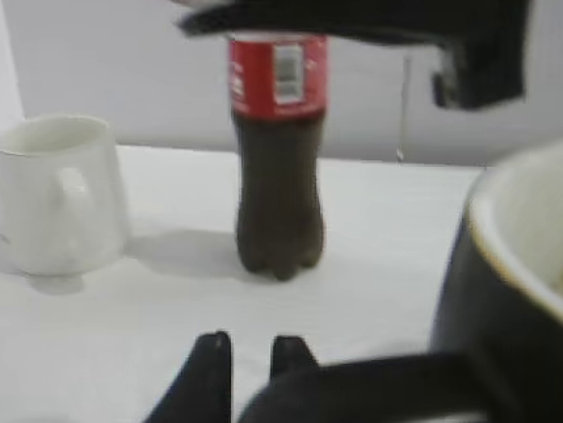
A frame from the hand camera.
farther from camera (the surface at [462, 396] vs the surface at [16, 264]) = surface at [16, 264]
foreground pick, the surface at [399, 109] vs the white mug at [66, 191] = white mug at [66, 191]
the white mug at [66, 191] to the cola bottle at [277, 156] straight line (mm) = 135
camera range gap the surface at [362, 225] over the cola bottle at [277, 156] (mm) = 111
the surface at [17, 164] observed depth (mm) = 403
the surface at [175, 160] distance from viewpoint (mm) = 636
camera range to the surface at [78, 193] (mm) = 401
